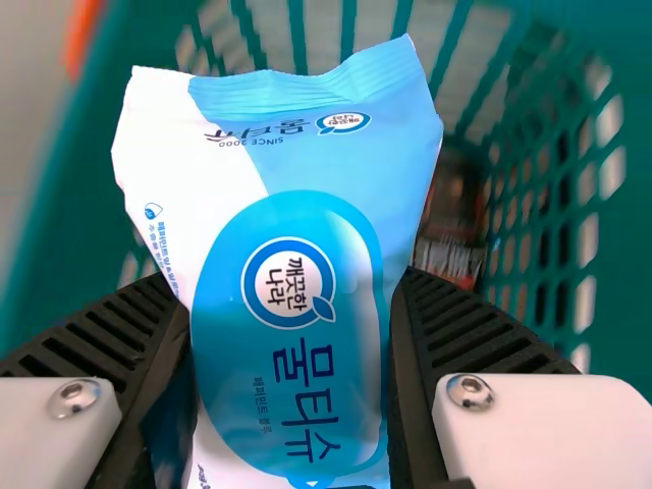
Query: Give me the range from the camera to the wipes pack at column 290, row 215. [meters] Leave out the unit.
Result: 0.091
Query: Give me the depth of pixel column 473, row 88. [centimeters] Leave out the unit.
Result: 28.7
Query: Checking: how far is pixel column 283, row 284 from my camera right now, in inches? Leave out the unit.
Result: 3.6
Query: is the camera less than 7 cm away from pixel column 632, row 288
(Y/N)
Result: N.
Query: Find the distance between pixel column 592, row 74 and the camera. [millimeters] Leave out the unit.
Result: 213
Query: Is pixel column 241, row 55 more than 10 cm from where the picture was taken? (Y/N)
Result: Y.
